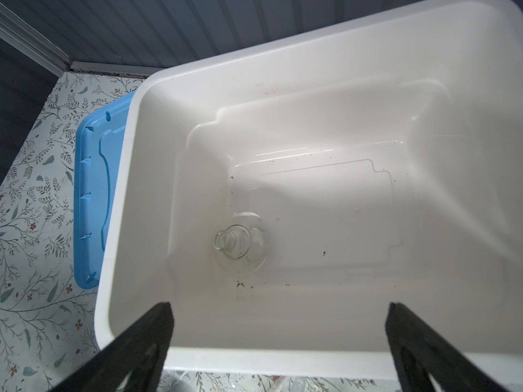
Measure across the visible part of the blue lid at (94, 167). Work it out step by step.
Actual span ≈ 31.8 cm
Edge pixels: (74, 277), (106, 105)
Span in the image = √((106 - 74)² + (277 - 105)²) = 175 px
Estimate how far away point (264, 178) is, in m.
0.350
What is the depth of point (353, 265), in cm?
28.9
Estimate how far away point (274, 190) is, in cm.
34.2
